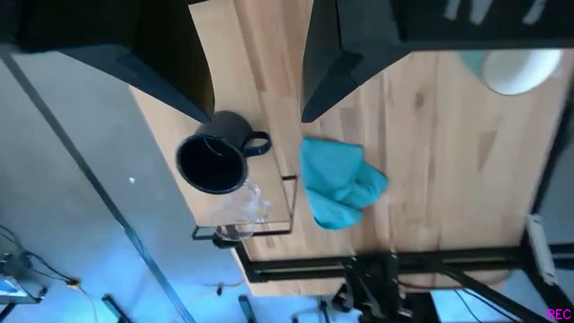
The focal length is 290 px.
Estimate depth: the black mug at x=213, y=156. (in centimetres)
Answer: ~46.8 centimetres
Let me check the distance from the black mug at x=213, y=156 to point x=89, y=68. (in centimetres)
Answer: ~133.5 centimetres
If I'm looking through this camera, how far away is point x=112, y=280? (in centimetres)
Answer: ~247.8 centimetres
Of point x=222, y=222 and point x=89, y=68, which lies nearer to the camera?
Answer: point x=222, y=222
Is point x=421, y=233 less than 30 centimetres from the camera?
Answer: no
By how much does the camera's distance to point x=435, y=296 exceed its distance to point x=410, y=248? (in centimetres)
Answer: ~18.3 centimetres
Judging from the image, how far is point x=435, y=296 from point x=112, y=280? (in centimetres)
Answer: ~254.7 centimetres
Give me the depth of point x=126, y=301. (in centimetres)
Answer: ~265.8 centimetres
